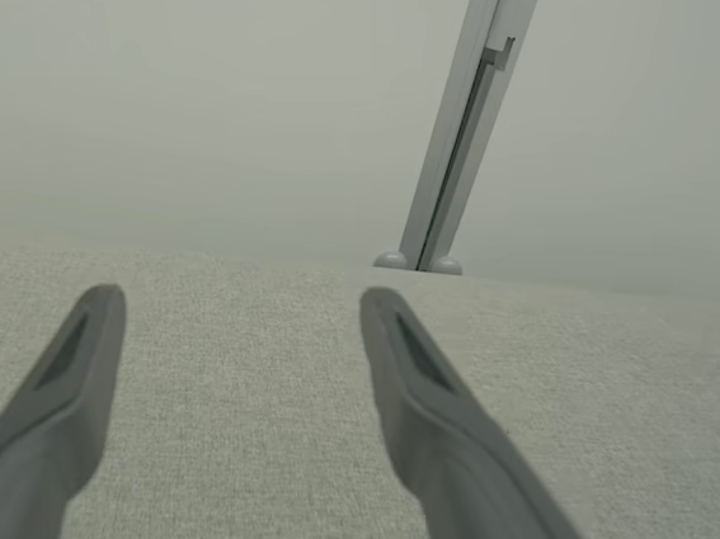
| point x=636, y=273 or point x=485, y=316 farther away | Point x=636, y=273 |
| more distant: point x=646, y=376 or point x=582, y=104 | Point x=582, y=104 |
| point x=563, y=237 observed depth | 82.7 cm |
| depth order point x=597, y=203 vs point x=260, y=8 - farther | Point x=597, y=203 |
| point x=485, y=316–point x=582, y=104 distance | 42.1 cm |
